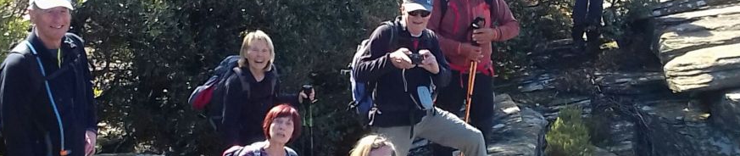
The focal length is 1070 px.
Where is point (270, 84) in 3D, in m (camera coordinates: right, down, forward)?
(-0.80, 0.05, 8.64)

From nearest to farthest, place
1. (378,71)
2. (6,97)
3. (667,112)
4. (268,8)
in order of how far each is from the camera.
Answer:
(6,97) → (378,71) → (268,8) → (667,112)

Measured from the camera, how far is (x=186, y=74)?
1263cm

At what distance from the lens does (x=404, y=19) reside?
359 inches

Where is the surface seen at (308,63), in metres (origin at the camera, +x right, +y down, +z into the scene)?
(-0.74, -0.18, 12.84)

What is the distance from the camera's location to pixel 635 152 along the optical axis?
1539 cm

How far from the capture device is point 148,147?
43.3 ft

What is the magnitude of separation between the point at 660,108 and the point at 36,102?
10.9m

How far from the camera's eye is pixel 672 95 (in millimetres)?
15795

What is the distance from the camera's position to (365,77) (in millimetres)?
9158

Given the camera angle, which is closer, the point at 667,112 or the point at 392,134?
the point at 392,134

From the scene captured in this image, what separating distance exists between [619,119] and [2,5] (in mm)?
9598

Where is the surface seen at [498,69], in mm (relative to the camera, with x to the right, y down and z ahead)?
(2043, -140, 17029)

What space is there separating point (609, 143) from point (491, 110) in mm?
5095

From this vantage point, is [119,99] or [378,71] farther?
[119,99]

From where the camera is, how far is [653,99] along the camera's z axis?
15.8 meters

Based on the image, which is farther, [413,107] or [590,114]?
[590,114]

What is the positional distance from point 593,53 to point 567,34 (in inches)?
29.8

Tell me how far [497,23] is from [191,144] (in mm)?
4305

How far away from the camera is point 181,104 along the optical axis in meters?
12.9

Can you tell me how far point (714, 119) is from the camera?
14.7 metres

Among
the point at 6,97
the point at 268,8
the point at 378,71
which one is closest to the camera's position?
the point at 6,97

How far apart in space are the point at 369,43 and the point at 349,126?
4262 mm
